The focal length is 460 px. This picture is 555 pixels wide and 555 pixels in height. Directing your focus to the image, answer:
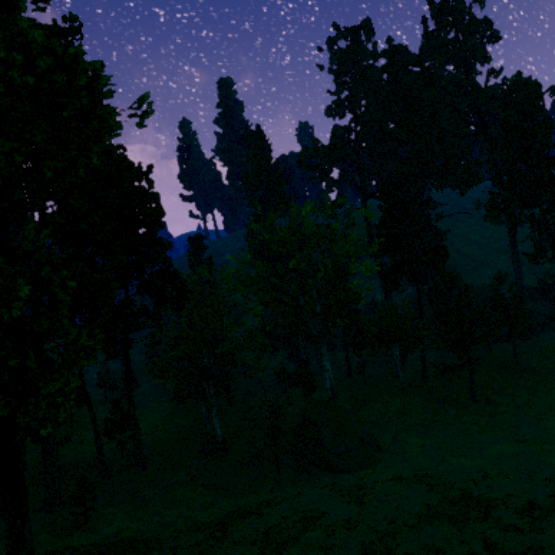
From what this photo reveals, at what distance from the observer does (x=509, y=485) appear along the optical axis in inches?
1237

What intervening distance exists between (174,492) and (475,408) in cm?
2966

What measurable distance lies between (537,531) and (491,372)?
98.8 ft

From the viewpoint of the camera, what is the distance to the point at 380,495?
32796mm

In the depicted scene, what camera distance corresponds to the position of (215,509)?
123 feet

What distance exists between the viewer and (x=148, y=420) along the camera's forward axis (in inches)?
2514

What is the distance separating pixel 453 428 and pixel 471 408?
442 cm

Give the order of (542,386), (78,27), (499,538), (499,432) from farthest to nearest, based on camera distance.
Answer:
(542,386) > (78,27) > (499,432) > (499,538)

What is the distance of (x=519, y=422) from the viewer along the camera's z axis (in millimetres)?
41979

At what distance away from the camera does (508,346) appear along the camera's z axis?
62400 mm

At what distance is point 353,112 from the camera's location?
73047 mm

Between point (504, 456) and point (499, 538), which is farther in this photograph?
point (504, 456)

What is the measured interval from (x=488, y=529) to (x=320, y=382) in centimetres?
3756

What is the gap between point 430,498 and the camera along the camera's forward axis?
3118cm

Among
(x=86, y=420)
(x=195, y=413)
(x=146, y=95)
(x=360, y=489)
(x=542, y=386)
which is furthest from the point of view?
(x=86, y=420)

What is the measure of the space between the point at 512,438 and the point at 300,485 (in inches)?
743

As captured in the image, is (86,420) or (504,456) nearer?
(504,456)

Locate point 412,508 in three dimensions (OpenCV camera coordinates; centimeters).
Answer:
(903, 1505, 3033)

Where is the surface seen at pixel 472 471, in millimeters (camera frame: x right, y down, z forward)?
(15114, 14739, 34638)

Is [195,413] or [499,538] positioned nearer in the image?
[499,538]

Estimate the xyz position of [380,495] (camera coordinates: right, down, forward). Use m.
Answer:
(7.49, 15.25, 32.80)

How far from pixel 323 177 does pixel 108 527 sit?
53.4 m

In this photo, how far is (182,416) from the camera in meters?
61.5
